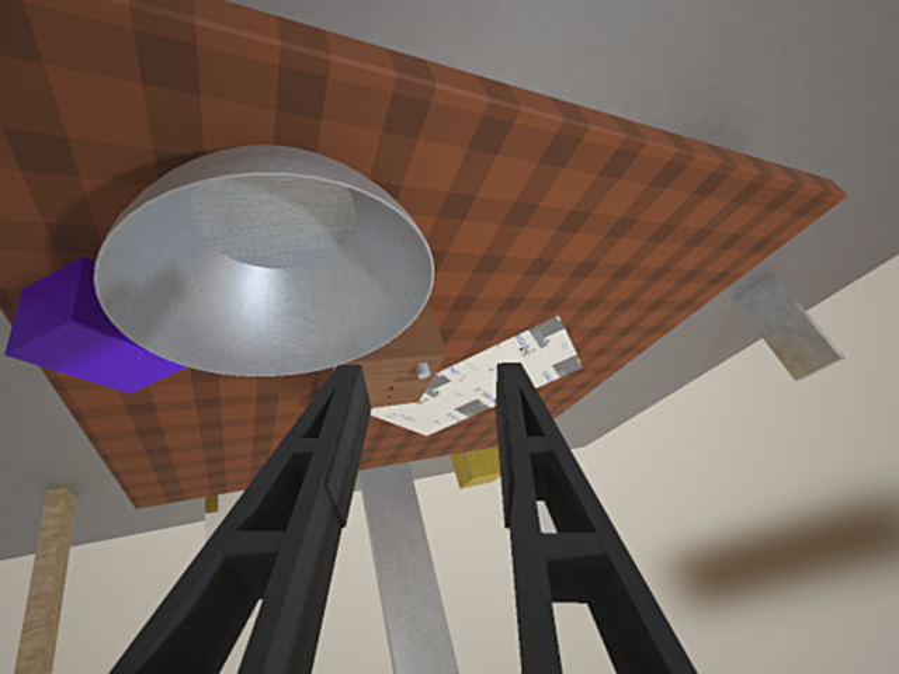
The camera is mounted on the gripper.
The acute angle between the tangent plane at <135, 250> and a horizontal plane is 62 degrees.
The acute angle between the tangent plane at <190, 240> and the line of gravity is 37 degrees.
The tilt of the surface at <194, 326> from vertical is 24 degrees.
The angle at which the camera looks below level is 29 degrees.
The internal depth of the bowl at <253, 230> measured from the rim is 0.071 meters.
